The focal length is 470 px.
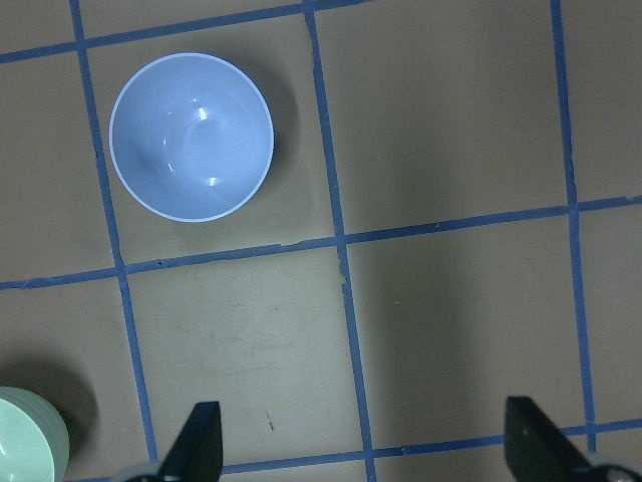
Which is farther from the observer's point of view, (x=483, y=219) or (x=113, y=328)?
(x=113, y=328)

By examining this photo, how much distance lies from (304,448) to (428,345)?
0.586 ft

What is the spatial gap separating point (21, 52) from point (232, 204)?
0.291 m

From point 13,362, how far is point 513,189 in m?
0.577

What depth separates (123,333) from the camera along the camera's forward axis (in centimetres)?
51.2

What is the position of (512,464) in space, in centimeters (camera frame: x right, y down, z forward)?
(5.7, 6.7, 14.1)

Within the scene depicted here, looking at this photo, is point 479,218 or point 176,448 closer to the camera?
point 176,448

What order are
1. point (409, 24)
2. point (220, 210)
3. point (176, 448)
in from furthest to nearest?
point (409, 24) → point (220, 210) → point (176, 448)

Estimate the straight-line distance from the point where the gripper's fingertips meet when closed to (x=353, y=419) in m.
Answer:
0.375

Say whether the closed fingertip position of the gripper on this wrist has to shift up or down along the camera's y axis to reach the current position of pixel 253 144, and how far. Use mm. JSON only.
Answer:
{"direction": "up", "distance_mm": 156}

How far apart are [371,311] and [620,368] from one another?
268 millimetres

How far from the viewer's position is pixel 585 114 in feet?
1.533

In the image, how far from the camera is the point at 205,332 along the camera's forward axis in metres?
0.508

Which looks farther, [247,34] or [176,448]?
[247,34]

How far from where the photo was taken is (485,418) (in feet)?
1.644

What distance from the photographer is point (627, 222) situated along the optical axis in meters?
0.475

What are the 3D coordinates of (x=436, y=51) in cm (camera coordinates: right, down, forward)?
(11.4, -19.3, 46.9)

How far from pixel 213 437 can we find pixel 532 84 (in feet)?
1.519

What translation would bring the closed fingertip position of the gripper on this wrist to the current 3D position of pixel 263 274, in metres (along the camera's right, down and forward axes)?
(-0.077, -0.023, 0.339)

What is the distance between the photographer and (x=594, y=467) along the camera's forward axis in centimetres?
10.6

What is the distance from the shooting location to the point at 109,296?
1.671 feet

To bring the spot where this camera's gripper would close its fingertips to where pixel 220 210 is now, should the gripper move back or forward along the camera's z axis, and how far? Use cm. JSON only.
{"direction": "forward", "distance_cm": 27.9}

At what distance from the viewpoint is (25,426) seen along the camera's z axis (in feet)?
1.690

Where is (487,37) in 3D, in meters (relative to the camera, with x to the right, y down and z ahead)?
(0.163, -0.205, 0.465)

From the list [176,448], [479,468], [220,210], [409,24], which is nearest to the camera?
[176,448]

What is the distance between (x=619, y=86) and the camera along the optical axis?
46.3 cm

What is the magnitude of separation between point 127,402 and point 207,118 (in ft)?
1.061
